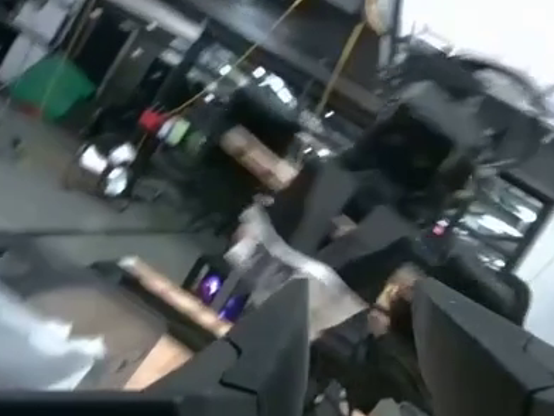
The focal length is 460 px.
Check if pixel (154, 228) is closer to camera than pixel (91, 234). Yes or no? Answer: No.
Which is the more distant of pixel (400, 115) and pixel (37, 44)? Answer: pixel (37, 44)
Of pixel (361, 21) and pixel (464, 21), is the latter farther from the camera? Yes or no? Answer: No.
